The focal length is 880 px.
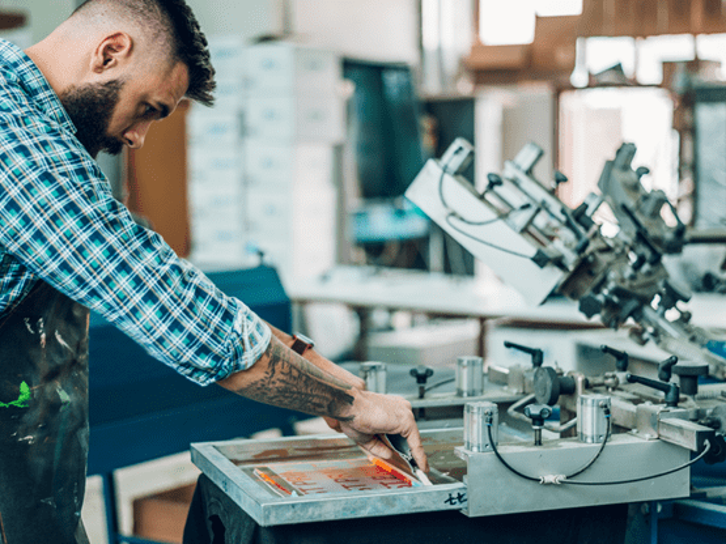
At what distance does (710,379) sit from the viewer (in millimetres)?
1873

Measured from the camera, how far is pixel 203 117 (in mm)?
4876

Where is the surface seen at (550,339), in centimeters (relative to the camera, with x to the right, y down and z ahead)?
(66, 24, 312)

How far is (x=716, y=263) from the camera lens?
131 inches

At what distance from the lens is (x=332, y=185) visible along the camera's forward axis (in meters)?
5.11

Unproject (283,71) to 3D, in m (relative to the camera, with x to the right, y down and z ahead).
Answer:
(-0.43, -1.08, 4.72)

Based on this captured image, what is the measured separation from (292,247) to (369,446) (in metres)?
3.60

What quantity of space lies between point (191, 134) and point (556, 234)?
11.6 feet

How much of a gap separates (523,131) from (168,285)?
5.40 meters

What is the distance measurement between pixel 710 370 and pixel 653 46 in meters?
5.56

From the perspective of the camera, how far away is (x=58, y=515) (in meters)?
1.18

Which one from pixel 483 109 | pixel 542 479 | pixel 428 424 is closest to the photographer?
pixel 542 479

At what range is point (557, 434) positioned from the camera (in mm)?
1384

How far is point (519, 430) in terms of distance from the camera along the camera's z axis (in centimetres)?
148

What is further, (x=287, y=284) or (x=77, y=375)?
(x=287, y=284)

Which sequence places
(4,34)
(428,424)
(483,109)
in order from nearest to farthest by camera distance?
(428,424)
(4,34)
(483,109)

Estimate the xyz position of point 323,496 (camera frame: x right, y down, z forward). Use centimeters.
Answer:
(-5, 27, 105)

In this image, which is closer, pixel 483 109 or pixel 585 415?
pixel 585 415

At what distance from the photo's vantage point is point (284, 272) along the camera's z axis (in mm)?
4753

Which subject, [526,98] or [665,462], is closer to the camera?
[665,462]

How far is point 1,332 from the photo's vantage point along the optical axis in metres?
1.10

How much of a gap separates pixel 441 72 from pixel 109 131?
20.5 ft

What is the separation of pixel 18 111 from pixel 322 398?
1.69ft
